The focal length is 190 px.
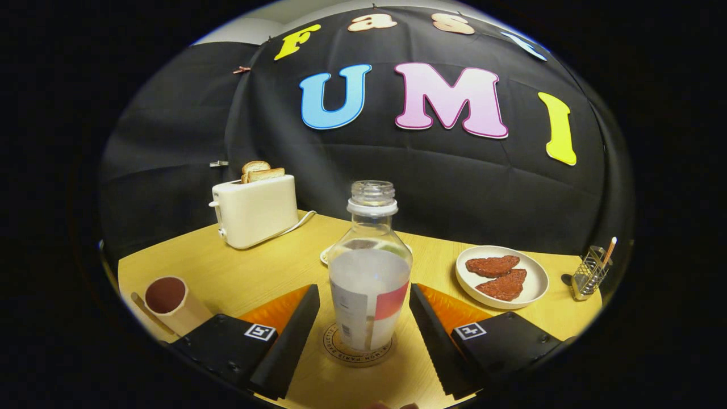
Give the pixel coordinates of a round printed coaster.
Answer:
(353,358)

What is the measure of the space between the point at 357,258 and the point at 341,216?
1.846ft

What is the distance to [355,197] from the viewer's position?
0.377ft

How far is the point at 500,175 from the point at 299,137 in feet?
2.345

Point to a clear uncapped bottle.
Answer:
[369, 272]

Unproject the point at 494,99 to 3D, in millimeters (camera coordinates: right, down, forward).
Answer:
(379, -385, 352)

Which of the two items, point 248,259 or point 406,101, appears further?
point 406,101

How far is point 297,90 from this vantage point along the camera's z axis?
585 millimetres

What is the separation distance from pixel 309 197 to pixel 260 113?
1.936 feet

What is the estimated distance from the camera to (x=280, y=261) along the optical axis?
0.334 meters

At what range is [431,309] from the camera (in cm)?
9.9

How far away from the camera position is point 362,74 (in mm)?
479

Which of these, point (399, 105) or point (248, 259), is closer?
point (248, 259)

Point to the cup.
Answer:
[170, 302]

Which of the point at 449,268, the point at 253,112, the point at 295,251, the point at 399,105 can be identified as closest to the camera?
the point at 449,268

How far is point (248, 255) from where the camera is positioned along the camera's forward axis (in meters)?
0.347

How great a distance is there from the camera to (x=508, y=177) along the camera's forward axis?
0.415 m

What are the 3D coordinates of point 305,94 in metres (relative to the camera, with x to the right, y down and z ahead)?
(-0.252, -0.545, 0.577)

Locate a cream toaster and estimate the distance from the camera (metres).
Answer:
(255, 208), 0.363 metres

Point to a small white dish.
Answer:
(324,255)

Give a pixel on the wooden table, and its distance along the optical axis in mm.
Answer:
(250, 272), 286 mm

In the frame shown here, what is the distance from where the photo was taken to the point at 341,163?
0.607 metres

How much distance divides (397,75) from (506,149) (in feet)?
1.402
